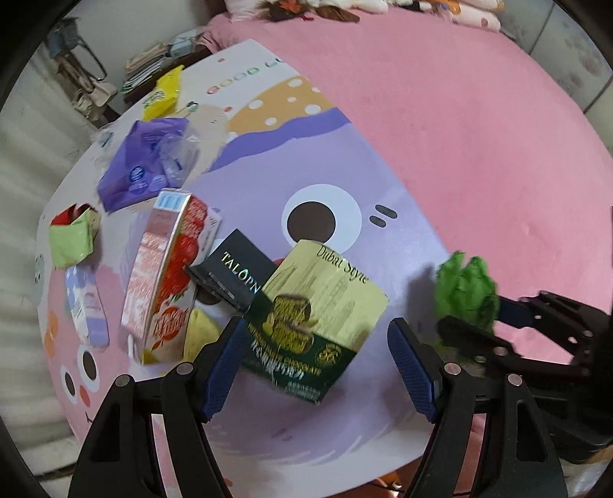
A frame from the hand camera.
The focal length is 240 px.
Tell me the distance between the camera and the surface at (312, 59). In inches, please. 17.7 inches
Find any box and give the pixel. (317, 318)
